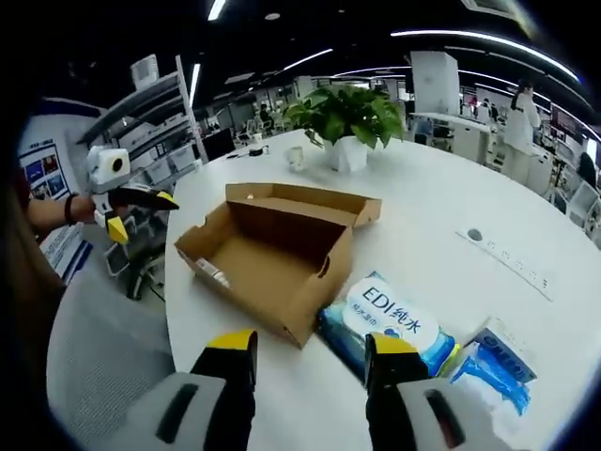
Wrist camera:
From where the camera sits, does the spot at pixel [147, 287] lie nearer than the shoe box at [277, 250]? No.
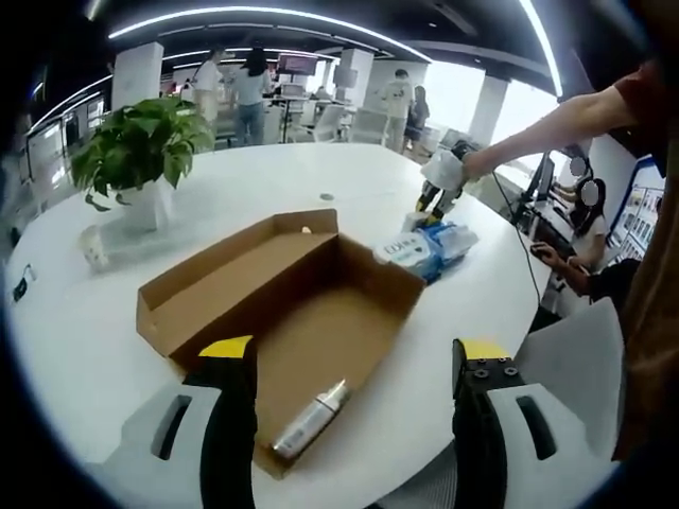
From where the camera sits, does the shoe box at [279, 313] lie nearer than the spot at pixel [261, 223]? Yes.
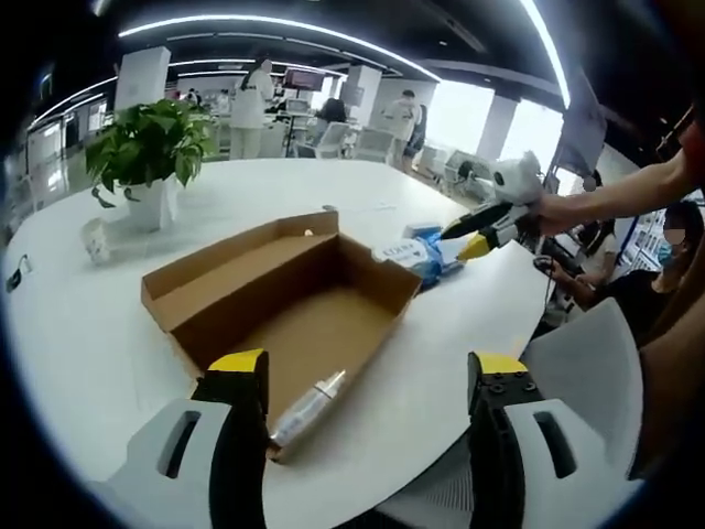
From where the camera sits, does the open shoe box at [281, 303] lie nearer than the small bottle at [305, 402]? No.
